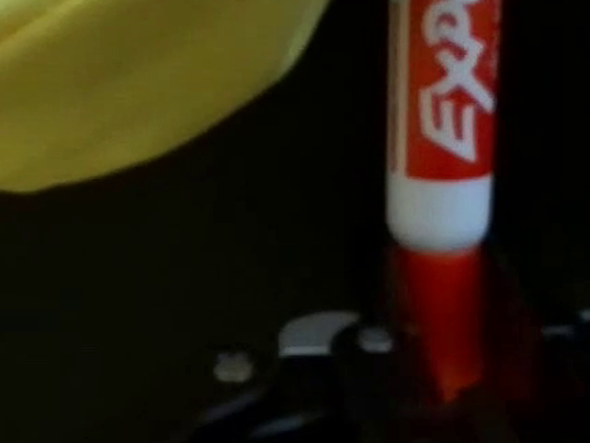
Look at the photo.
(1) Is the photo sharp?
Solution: No, it is dark and rather blurry.
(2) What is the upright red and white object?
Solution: It is an Expo marker.
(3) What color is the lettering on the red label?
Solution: The lettering on the red label is white.
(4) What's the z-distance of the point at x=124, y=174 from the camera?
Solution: I'd say 7.5 inches.
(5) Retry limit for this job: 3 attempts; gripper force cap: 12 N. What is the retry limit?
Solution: 3 attempts
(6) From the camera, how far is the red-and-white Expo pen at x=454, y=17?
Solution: The camera is 6.0 inches from the red-and-white Expo pen at x=454, y=17.
